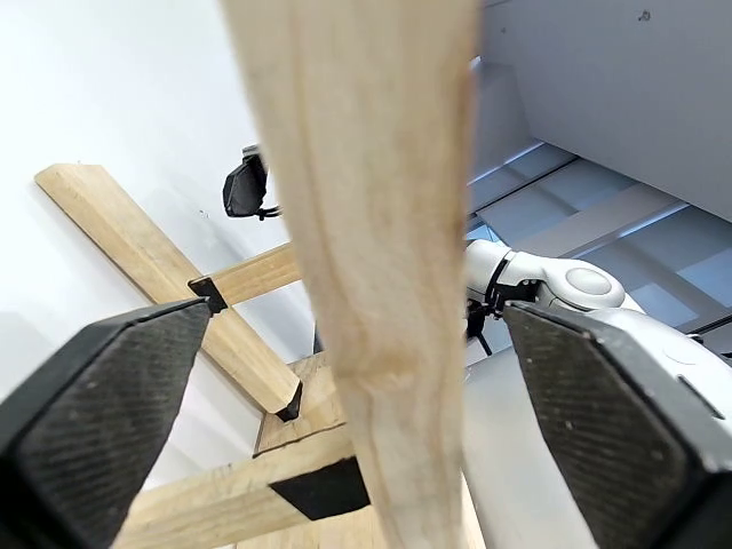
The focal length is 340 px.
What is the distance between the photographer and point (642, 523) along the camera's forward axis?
79 mm

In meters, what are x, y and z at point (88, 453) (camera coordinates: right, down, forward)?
(-0.066, 0.038, 0.082)

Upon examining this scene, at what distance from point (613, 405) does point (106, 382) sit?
10.5 centimetres

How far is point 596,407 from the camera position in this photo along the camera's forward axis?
7.9 centimetres

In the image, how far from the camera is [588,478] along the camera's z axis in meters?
0.08

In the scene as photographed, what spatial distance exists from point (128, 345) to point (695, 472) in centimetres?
11.8

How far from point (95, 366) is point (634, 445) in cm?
10.8

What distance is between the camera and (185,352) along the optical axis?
0.09 metres

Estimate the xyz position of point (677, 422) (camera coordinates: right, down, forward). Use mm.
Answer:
(59, 24, 65)

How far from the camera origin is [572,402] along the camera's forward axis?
8.4 cm

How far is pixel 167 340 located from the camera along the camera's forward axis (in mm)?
84

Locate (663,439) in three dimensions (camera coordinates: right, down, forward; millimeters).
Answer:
(59, 29, 68)

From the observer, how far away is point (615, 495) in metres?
0.08

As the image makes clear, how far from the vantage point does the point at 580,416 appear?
0.08 m

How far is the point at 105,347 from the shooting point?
66 millimetres
